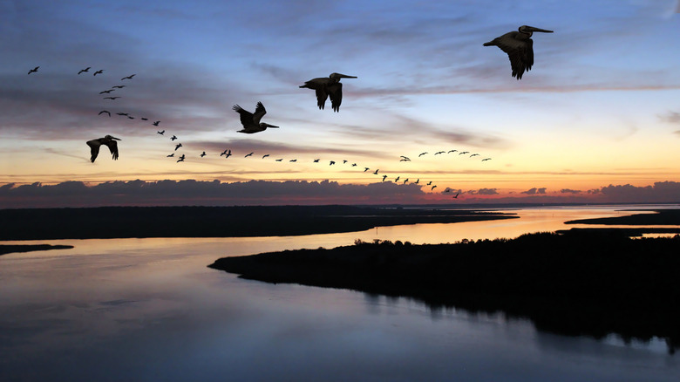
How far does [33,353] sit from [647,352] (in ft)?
96.5

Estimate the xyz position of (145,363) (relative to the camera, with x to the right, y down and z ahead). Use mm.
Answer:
(-9067, 8012, 26234)

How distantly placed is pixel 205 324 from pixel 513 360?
17.6 meters

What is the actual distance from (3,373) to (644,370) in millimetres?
27802

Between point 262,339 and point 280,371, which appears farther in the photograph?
point 262,339

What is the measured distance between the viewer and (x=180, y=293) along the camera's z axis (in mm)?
42375

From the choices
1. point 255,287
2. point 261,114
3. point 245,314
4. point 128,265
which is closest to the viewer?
point 261,114

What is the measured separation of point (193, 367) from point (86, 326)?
10.7 metres

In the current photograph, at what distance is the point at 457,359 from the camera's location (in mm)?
26375

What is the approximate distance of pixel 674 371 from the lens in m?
24.0

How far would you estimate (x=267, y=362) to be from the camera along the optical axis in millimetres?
26500

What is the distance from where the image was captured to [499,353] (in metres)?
27.2

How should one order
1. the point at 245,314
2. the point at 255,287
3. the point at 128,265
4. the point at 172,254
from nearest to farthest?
the point at 245,314 < the point at 255,287 < the point at 128,265 < the point at 172,254

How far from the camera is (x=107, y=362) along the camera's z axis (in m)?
26.4

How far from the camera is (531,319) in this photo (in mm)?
33094

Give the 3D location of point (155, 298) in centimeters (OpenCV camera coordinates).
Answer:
(-1329, 776, 4062)

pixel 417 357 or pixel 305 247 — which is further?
pixel 305 247

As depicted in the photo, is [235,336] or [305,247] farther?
[305,247]

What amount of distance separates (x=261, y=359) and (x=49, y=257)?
47.8m

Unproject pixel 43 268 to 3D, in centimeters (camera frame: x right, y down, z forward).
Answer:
(-2902, 754, 5512)

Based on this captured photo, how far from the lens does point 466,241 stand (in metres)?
64.0

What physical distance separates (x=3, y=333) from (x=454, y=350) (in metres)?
24.4

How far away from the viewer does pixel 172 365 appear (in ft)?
84.9
